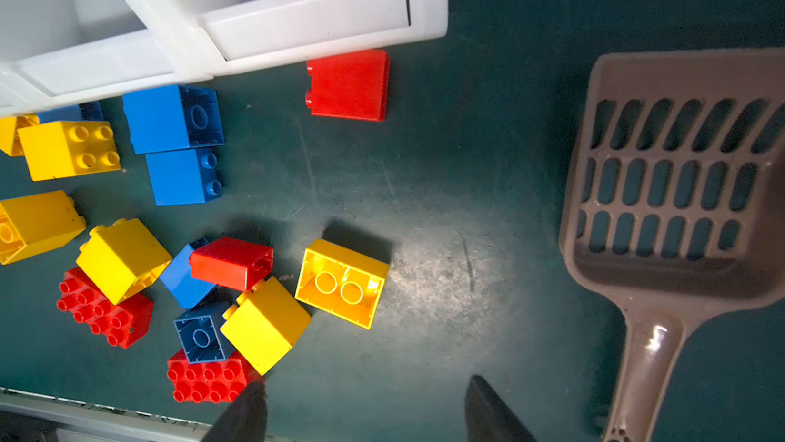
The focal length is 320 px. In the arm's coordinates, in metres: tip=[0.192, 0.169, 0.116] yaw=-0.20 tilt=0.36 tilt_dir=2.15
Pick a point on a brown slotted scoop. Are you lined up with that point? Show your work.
Brown slotted scoop: at (688, 229)
Going straight down, the gripper lands at: (399, 263)
Gap right in the picture ≈ 0.140 m
Gap up in the picture ≈ 0.029 m
Picture right, in the arm's axes = (cos(yaw), sin(yaw)) = (cos(-0.20), sin(-0.20)) = (0.980, -0.199)
Picture up, in the arm's axes = (-sin(yaw), cos(yaw)) = (0.199, 0.980)
Move = gap right × picture right + gap up × picture up = 0.140 × (0.980, -0.199) + 0.029 × (0.199, 0.980) = (0.143, 0.001) m
New position = tip + move = (0.192, 0.169) + (0.143, 0.001) = (0.335, 0.170) m
Distance to move = √(0.143² + 0.001²) = 0.143 m
Lined up (within 0.02 m)? 0.143 ≥ 0.02, so no
